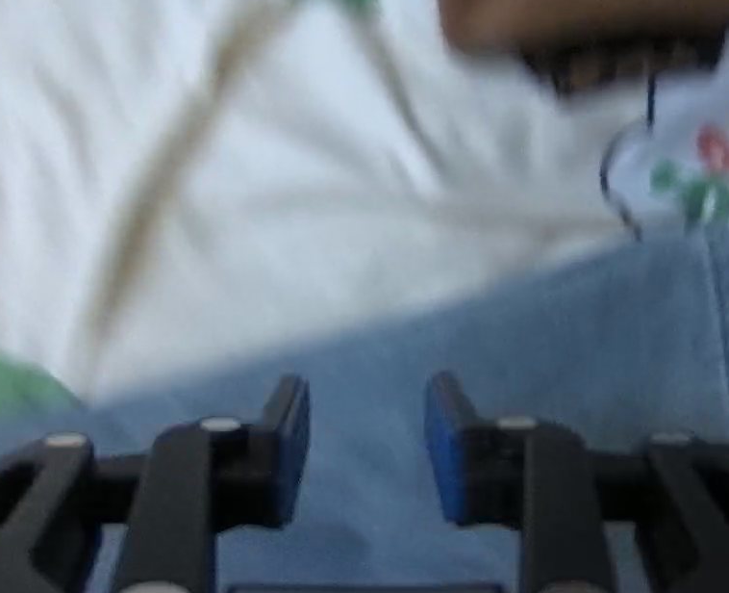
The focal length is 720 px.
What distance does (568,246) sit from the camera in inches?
11.00

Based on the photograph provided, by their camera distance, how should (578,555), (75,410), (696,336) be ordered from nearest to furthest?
(578,555)
(75,410)
(696,336)

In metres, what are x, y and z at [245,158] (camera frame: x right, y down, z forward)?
(-0.045, -0.051, 0.260)

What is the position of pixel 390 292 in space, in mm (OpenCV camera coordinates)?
(10, -2, 266)

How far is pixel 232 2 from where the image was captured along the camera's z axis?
0.841 ft

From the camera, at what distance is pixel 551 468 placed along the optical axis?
0.090 metres

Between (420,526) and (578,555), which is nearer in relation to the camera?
(578,555)

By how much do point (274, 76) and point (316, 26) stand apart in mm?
26

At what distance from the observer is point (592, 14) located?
26.2 centimetres

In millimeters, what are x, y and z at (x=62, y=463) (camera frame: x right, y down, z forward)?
(-40, 23, 87)

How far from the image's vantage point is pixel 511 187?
27.7 centimetres

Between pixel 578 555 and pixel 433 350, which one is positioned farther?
pixel 433 350

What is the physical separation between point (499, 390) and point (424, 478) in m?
0.044

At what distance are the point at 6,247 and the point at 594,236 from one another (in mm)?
233

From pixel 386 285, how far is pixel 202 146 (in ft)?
0.284

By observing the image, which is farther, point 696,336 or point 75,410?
point 696,336

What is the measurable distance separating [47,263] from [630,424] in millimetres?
240

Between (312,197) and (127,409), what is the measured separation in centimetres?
10.4

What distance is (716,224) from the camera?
0.954ft

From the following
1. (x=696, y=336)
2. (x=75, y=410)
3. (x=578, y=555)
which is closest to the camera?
(x=578, y=555)

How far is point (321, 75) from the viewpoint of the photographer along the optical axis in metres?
0.261

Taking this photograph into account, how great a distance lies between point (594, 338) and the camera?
27.8cm

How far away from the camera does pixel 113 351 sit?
0.812 feet
